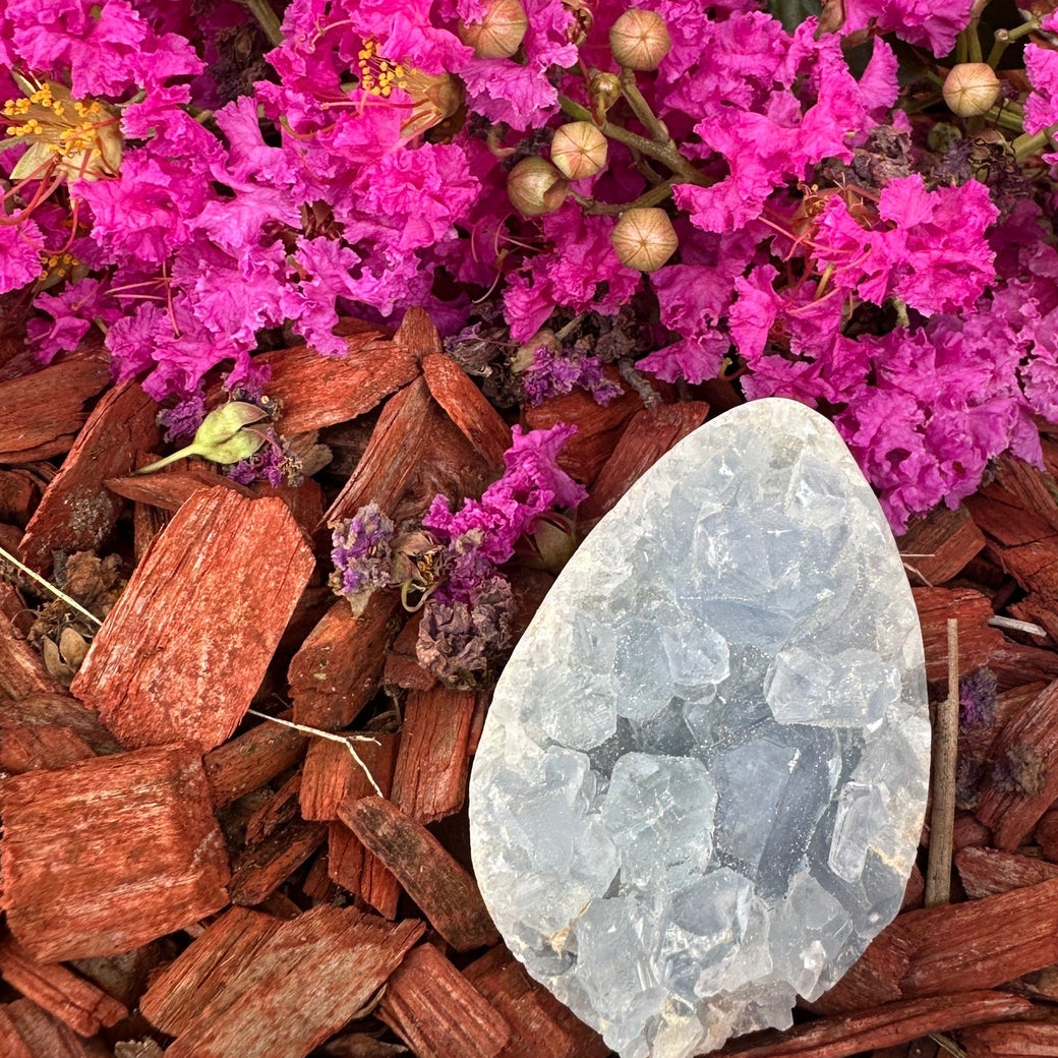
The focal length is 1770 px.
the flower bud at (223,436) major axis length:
2.0 cm
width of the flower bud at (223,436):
0.8 cm
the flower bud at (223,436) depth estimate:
24.0 cm
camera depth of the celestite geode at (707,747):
22.6 cm
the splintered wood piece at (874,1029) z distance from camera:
22.8 cm
